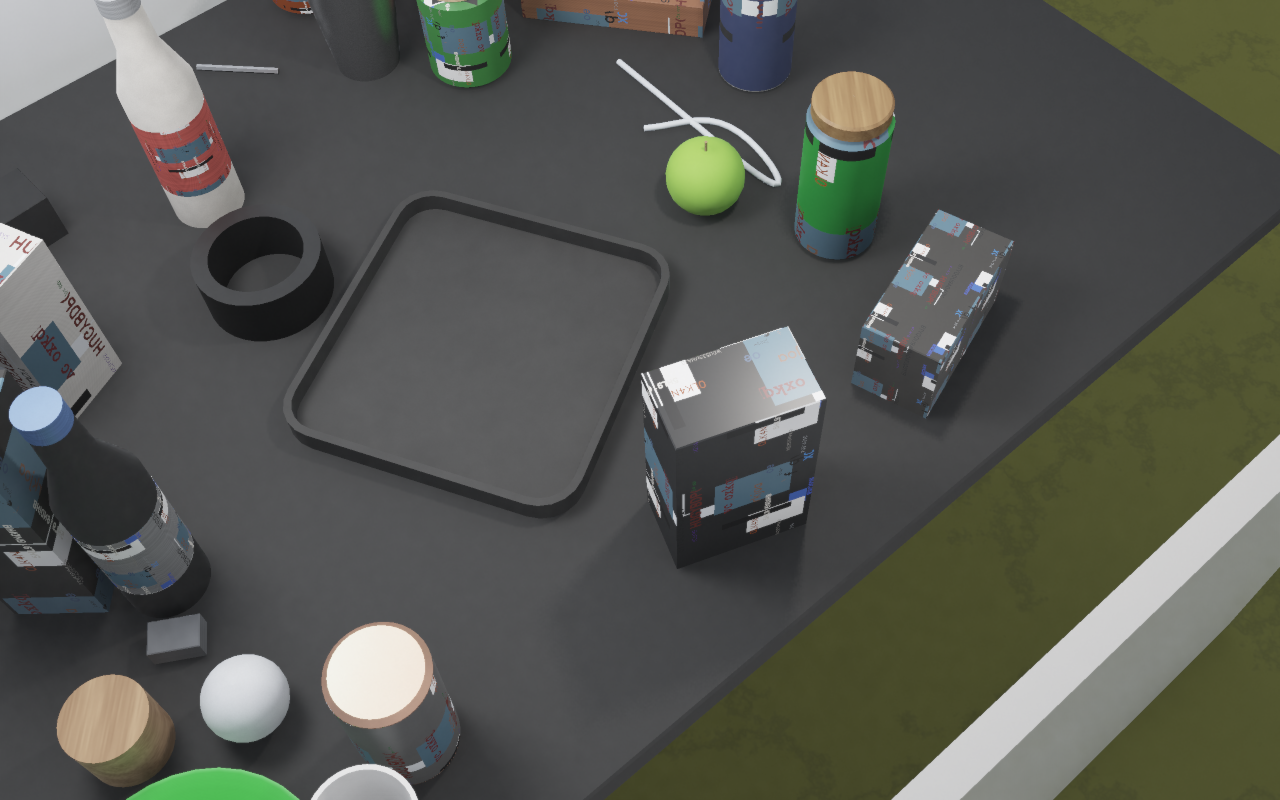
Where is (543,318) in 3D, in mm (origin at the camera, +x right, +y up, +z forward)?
(-77, 65, 1060)

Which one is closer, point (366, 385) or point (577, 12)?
point (366, 385)

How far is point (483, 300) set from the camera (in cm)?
107.1

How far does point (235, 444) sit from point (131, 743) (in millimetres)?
254

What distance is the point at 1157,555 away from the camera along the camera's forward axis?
65.8 centimetres

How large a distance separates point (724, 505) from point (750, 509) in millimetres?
28

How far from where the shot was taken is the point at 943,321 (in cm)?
95.8

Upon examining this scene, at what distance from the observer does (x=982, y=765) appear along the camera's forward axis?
1.983 feet

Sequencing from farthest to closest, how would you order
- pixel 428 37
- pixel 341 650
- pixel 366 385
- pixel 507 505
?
pixel 428 37 → pixel 366 385 → pixel 507 505 → pixel 341 650

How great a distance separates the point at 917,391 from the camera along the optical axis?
3.219 feet

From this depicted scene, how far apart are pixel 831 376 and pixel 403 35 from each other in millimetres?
539

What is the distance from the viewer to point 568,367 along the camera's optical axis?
103.4 centimetres

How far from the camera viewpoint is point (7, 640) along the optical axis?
0.927 metres

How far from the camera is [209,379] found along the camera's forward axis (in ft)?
3.415

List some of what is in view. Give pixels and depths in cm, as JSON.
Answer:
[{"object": "can", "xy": [392, 700], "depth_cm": 76.9}, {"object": "cylinder", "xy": [116, 731], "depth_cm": 83.6}]

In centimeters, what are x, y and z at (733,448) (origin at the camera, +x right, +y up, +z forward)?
(5.8, -3.0, 82.4)

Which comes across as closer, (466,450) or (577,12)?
(466,450)

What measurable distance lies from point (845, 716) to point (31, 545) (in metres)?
0.994
